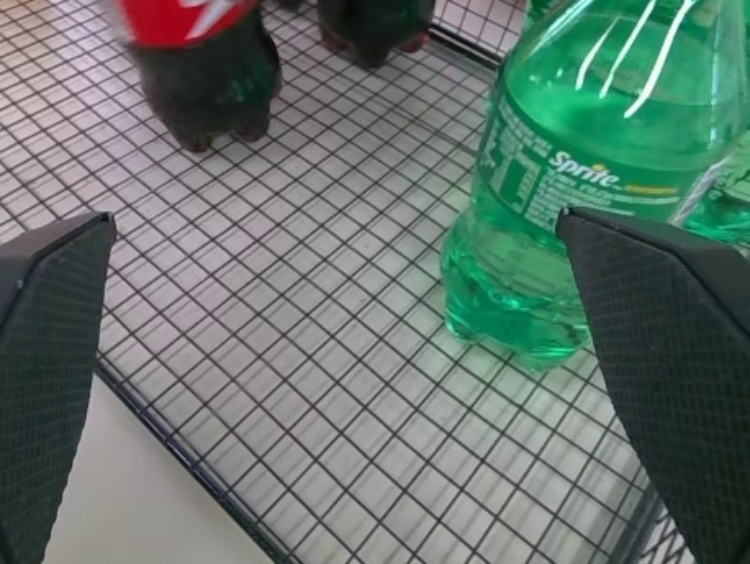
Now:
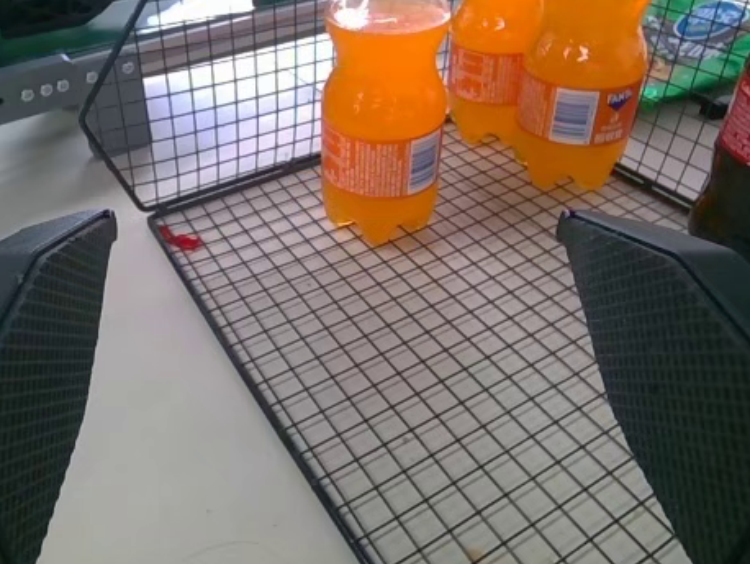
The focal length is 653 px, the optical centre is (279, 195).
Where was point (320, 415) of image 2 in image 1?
out of view
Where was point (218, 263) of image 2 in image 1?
out of view
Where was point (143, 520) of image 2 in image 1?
out of view
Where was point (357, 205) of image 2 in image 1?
out of view
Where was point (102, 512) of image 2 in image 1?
out of view
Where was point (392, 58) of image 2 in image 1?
out of view
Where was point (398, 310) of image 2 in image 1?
out of view
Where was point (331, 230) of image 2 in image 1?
out of view
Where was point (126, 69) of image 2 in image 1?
out of view
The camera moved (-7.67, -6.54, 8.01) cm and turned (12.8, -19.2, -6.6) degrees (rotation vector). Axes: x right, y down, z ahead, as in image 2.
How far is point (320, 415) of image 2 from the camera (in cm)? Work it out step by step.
In image 1: out of view, so can't triangulate
Estimated depth ≈ 25.8 cm
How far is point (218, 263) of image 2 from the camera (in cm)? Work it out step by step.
In image 1: out of view, so can't triangulate
Estimated depth ≈ 34.1 cm
